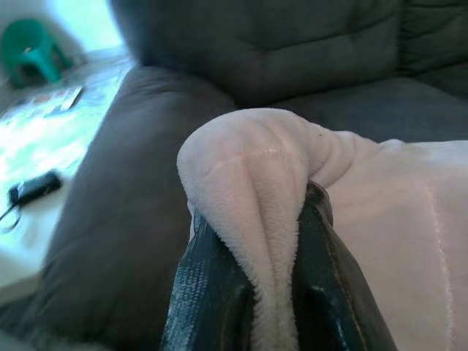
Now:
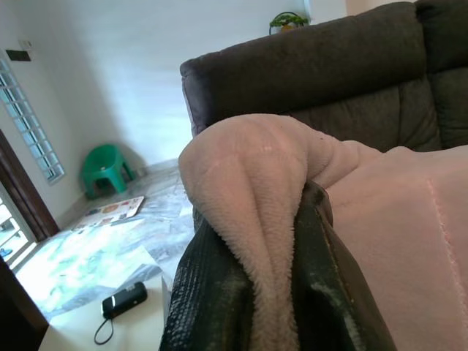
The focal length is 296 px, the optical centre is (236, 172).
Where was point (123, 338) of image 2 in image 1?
[31, 225]
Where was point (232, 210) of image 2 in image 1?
moved
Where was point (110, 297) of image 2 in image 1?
[17, 185]
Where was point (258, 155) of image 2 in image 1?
moved
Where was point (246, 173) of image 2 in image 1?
moved
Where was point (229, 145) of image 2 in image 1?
moved
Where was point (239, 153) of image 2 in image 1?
moved
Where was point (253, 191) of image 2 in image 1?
moved
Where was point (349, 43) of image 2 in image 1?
out of view
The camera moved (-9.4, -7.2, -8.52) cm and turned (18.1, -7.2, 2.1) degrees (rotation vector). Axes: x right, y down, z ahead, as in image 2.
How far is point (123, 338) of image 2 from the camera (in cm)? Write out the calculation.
Same point in image 1: (31, 225)
Lens distortion: small
Without the rotation = (31, 225) rotated by (-18.1, 7.2, -2.1) degrees = (66, 330)
Disparity in x = 66 - 123 = -57 px
Pixels from centre = 66 - 236 = -170 px
Depth = (focal length * move right - pixels from centre * move ahead) / disparity = (296 * (-9.4) - (-170) * (-8.52)) / (-57) = (-2782.4 - 1448.4) / (-57) = -4230.8 / (-57) = 74.2 cm
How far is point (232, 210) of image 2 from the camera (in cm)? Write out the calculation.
Same point in image 1: it moved, so can't triangulate
Estimated depth ~ 6.1 cm
